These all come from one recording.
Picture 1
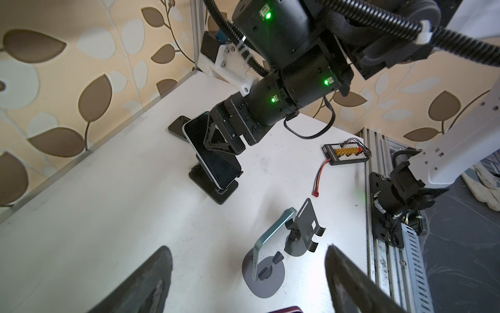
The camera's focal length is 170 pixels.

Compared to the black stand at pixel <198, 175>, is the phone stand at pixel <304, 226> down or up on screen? down
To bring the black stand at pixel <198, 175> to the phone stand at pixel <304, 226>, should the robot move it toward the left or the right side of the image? right
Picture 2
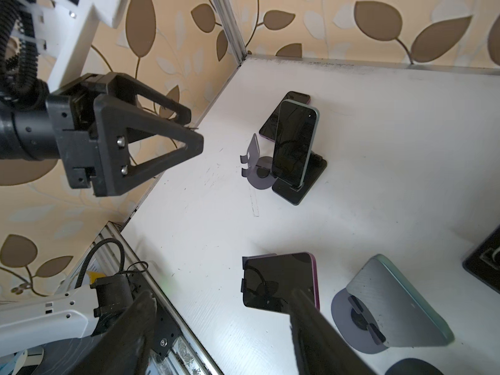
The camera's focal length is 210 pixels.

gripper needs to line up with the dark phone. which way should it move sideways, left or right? right
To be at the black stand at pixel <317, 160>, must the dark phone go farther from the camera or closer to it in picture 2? farther
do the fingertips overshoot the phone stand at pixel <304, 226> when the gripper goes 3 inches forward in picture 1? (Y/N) N
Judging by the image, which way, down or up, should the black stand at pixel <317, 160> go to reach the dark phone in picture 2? down
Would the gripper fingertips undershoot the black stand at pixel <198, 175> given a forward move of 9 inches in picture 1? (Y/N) Y
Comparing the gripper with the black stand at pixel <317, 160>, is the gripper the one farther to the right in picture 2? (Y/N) N
